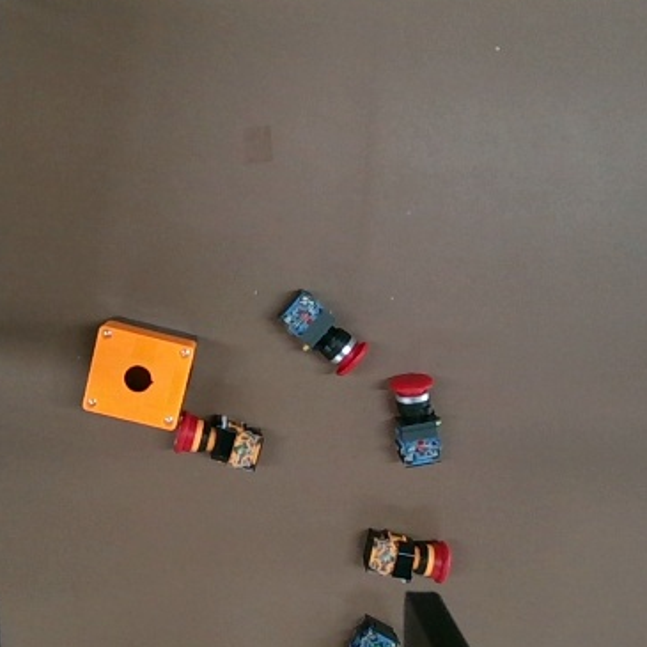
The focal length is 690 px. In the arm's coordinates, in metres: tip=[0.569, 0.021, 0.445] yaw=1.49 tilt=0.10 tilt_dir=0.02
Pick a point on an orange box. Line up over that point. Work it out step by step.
Orange box: at (142, 364)
Spot straight below the gripper: (230, 324)
Error right in the image ≈ -0.070 m
Error up in the image ≈ -0.022 m
Image right, in the arm's axes = (cos(yaw), sin(yaw)) = (cos(1.49), sin(1.49)) = (0.081, 0.997)
Image up, in the arm's axes = (-sin(yaw), cos(yaw)) = (-0.997, 0.081)
Move = error right × image right + error up × image up = -0.070 × (0.081, 0.997) + (-0.022) × (-0.997, 0.081) = (0.016, -0.072) m
New position = tip + move = (0.569, 0.021) + (0.016, -0.072) = (0.585, -0.051) m
Distance to move = √(0.016² + (-0.072)²) = 0.074 m
Lined up before the move (within 0.02 m)? 0.074 ≥ 0.02, so no
